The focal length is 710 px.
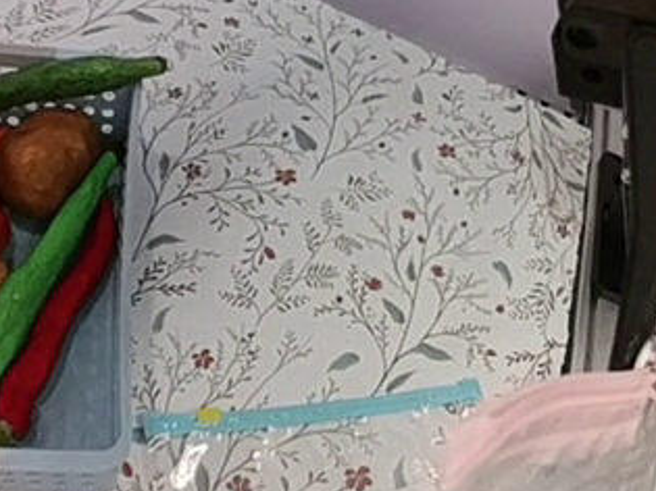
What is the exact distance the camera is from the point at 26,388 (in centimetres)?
38.4

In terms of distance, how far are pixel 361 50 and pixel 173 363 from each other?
1.319ft

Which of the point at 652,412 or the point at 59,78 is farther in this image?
the point at 59,78

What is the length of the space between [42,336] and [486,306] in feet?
1.055

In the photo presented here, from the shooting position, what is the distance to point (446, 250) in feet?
1.850

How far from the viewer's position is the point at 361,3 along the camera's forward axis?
0.799 m

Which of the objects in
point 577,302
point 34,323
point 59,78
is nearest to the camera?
point 34,323

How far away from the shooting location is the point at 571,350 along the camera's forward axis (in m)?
0.530

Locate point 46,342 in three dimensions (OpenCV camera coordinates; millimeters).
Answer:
(-169, 60, 404)

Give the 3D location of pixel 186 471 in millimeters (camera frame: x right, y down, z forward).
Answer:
(-86, 133, 403)

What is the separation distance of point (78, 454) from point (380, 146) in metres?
0.396

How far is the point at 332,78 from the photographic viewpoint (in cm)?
66.7

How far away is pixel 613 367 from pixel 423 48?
2.125 feet

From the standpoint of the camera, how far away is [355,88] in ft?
2.181

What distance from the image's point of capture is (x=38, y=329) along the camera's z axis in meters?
0.408

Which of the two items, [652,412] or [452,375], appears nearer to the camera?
[652,412]

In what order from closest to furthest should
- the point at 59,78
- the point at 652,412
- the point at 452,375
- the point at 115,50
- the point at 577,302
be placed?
the point at 652,412
the point at 59,78
the point at 452,375
the point at 577,302
the point at 115,50

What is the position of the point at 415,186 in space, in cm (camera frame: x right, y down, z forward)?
(7.4, -5.1, 60.1)

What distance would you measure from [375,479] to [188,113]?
333 mm

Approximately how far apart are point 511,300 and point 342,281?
0.138m

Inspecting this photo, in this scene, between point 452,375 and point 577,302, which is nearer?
point 452,375

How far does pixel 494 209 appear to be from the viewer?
0.609 metres

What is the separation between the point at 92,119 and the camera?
49.2 centimetres
